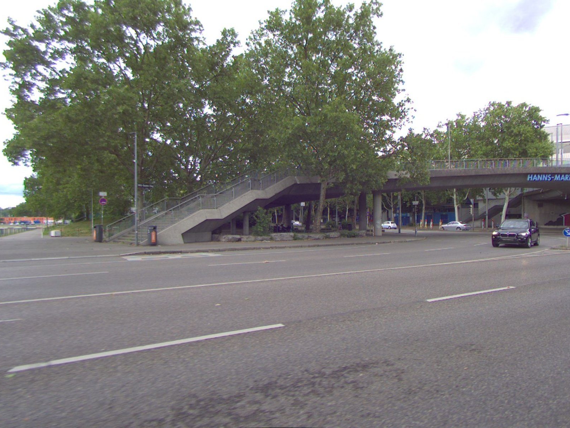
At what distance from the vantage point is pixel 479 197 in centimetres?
7494

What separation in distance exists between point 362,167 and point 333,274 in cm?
1570

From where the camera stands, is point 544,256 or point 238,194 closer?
point 544,256

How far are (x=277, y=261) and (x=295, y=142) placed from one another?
1187cm

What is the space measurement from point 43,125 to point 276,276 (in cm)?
1820

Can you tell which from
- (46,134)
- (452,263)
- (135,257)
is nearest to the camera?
(452,263)

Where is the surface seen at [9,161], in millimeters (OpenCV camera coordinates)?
(-19834, -3639, 25167)

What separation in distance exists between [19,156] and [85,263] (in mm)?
20534

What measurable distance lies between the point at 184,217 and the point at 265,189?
285 inches

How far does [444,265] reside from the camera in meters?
10.6

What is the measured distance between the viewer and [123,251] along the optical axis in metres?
15.6

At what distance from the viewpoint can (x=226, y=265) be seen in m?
10.6

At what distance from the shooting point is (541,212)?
61.0m

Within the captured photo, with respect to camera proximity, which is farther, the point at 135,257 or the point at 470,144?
the point at 470,144

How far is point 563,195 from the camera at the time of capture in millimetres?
58377

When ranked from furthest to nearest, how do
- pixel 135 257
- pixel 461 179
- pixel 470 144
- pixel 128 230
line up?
1. pixel 470 144
2. pixel 461 179
3. pixel 128 230
4. pixel 135 257

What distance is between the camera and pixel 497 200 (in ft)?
236

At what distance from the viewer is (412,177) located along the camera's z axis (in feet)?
89.3

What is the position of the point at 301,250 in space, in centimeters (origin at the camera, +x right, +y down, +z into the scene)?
(77, 161, 1601)

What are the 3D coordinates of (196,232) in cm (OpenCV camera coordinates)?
(-572, 112, 2269)

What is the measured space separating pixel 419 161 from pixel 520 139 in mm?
38831

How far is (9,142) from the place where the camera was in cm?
2495
